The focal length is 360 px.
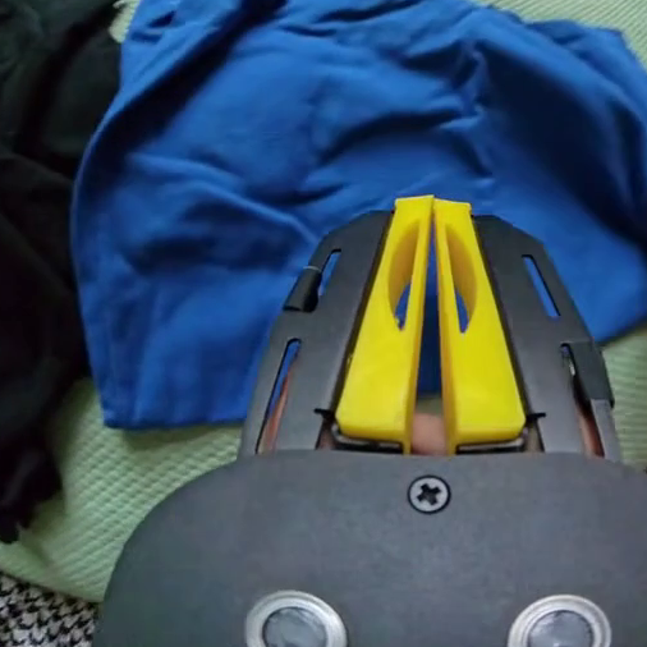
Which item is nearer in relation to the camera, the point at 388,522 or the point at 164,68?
the point at 388,522

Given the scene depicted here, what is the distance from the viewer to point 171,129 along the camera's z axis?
0.191 meters

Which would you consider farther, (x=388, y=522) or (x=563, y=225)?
(x=563, y=225)

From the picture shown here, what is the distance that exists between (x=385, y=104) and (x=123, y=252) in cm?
17.9

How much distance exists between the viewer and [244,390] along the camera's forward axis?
0.683ft

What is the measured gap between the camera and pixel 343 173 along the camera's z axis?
0.661 feet

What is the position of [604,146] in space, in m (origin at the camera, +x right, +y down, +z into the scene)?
(0.179, -0.108, 0.160)

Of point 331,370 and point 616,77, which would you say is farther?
point 616,77

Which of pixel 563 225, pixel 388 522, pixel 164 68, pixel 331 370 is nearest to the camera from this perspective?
pixel 388 522

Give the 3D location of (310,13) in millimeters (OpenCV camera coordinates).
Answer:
(-25, -204, 186)

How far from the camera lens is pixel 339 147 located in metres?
0.200

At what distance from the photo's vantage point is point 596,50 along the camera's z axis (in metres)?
0.177

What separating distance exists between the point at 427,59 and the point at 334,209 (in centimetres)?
11.5

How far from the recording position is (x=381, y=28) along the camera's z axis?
7.06 inches

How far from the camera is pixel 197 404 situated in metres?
0.208

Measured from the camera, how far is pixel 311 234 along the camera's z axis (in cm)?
20.3

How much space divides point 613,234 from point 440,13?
207 mm

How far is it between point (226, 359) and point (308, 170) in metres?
0.118

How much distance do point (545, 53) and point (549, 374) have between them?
0.225m

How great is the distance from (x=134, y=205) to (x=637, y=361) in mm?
349

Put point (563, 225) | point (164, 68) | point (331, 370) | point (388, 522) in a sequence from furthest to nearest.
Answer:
point (563, 225) → point (164, 68) → point (331, 370) → point (388, 522)

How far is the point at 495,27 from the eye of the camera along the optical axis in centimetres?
15.8

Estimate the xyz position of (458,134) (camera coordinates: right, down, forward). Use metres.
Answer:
(0.081, -0.116, 0.188)
